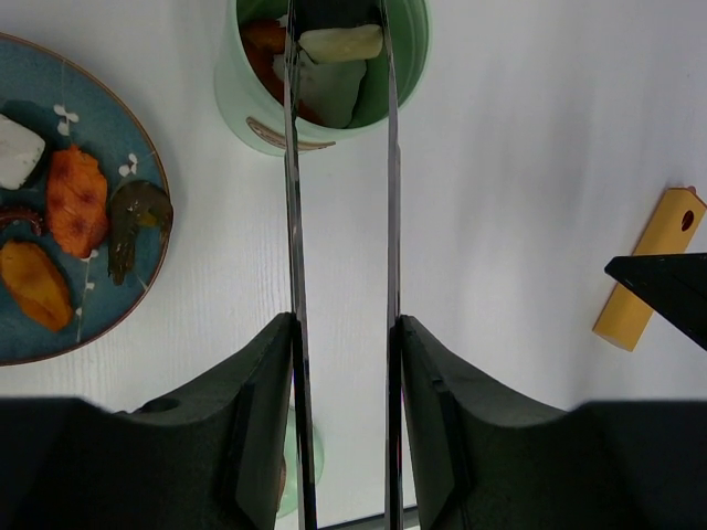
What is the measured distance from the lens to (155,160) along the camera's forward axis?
11.87 inches

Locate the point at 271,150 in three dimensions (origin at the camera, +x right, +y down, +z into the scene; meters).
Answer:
(-0.066, -0.093, 0.336)

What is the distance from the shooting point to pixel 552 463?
0.141 ft

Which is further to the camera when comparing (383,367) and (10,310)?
(383,367)

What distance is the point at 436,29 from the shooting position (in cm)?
38.8

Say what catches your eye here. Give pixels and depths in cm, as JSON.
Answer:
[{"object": "blue plate", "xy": [45, 83], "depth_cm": 28.0}, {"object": "mint-green lunch box", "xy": [254, 104], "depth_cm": 23.4}]

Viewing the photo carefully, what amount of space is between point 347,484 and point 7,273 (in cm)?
34.7

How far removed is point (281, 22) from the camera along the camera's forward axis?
0.308 m

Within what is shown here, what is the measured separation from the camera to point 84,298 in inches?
12.29

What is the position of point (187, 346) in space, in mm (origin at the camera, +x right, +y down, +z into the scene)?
(-141, 65, 359)

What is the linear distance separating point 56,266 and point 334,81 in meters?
0.238

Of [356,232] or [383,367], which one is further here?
[383,367]

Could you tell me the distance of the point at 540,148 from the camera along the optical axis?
44.9cm

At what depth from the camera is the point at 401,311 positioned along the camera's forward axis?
423 millimetres

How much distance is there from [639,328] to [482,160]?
292 millimetres

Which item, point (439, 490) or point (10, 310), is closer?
point (439, 490)

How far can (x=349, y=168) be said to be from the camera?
38.2 centimetres

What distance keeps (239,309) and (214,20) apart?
22.9 centimetres
